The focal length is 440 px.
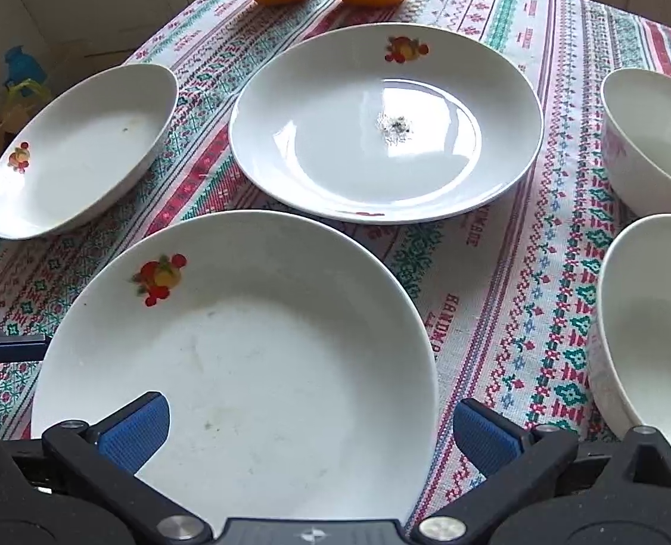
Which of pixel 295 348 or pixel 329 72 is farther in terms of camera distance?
pixel 329 72

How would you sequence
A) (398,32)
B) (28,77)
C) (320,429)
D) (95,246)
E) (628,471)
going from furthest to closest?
(28,77)
(398,32)
(95,246)
(320,429)
(628,471)

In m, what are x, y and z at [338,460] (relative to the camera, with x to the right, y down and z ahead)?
(0.002, 0.075, 0.167)

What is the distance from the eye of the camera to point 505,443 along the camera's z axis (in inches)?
3.62

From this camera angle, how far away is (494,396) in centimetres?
17.7

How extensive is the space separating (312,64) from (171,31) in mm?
232

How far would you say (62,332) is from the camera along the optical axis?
0.19 metres

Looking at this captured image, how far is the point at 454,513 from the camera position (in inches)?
2.36

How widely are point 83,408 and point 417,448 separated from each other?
0.16 m

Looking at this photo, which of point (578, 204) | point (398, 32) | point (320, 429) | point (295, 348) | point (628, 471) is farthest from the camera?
point (398, 32)

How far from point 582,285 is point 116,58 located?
1.78 m

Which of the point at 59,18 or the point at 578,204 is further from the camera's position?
the point at 59,18

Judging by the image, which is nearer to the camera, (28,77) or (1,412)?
(1,412)

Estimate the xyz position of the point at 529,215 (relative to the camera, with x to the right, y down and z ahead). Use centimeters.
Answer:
(10.5, -3.2, 22.3)

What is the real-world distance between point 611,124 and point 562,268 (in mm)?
79

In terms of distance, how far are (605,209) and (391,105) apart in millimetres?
151

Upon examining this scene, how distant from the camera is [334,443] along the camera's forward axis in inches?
6.79

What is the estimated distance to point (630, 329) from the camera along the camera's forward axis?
0.566ft

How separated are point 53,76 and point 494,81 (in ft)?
5.61

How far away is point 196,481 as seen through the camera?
0.17 meters

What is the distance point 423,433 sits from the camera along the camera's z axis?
0.471 feet

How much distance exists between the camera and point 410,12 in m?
0.35

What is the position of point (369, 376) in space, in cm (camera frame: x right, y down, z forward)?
(1.4, 4.2, 17.6)
